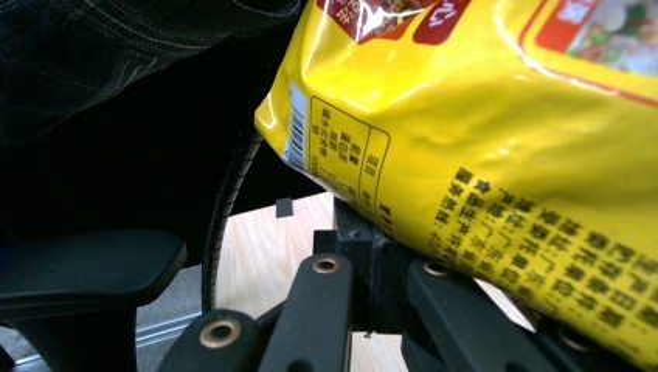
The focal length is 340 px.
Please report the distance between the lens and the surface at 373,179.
Around 2.9 inches.
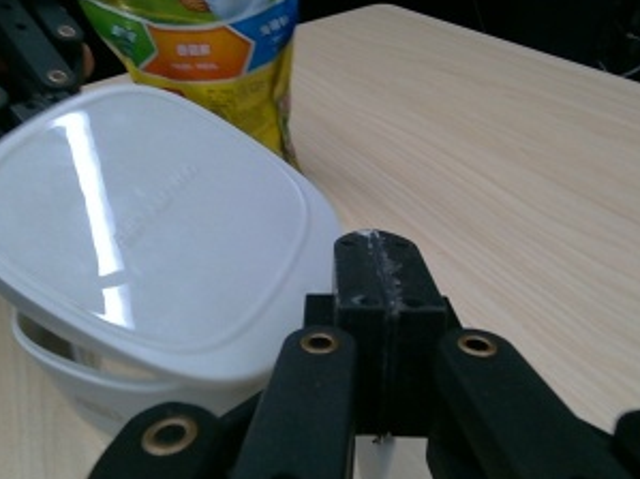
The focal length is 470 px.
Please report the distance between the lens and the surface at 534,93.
Around 17.1 inches.
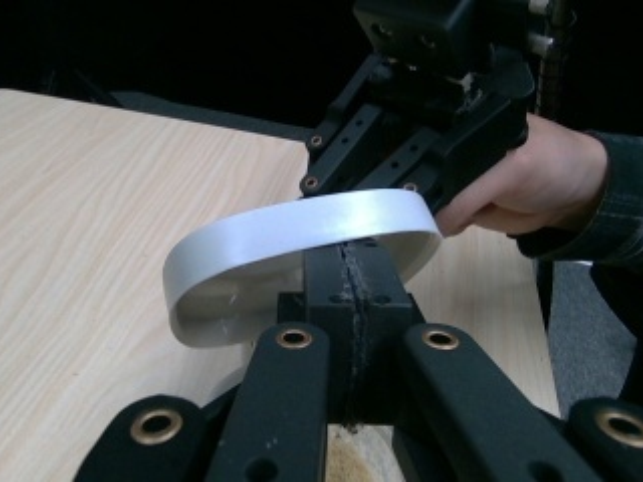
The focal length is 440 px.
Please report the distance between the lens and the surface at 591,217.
Around 8.7 inches.
